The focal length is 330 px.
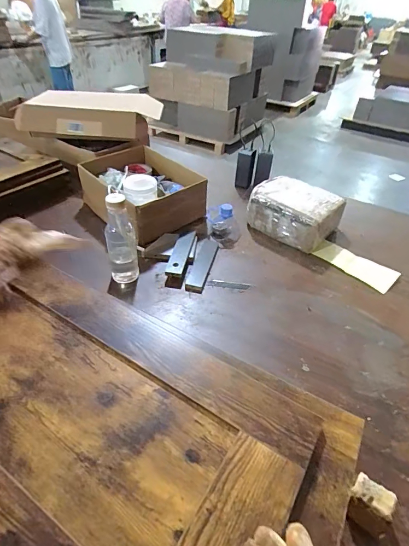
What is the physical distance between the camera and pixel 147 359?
0.408m

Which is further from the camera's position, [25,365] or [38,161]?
[38,161]

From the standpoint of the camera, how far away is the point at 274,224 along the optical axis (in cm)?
90.1

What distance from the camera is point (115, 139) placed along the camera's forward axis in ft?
3.477

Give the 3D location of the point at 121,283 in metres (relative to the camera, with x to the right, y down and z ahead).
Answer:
(-0.191, 0.023, 0.768)

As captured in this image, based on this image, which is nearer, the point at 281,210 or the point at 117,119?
the point at 281,210

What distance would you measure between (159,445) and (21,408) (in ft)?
0.507

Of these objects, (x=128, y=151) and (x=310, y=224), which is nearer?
(x=310, y=224)

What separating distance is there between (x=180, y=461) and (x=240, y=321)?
1.310 feet

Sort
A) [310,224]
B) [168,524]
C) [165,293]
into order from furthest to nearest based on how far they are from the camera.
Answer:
[310,224] > [165,293] > [168,524]

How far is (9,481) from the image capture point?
0.982 feet

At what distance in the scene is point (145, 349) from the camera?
416mm

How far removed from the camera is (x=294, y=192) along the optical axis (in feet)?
3.101

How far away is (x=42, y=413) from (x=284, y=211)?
714mm

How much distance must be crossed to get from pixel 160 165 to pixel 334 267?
0.613 meters

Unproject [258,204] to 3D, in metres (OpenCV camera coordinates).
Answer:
(0.147, -0.186, 0.898)

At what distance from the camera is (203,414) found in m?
0.362

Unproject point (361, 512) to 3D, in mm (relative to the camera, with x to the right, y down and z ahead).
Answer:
(202, 309, 428)

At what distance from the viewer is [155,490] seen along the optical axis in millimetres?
306

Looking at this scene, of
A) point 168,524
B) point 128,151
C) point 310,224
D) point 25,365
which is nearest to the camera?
point 168,524

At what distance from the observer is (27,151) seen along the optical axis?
1005mm

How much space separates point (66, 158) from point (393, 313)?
103.3 centimetres

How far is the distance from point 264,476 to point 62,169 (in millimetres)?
962
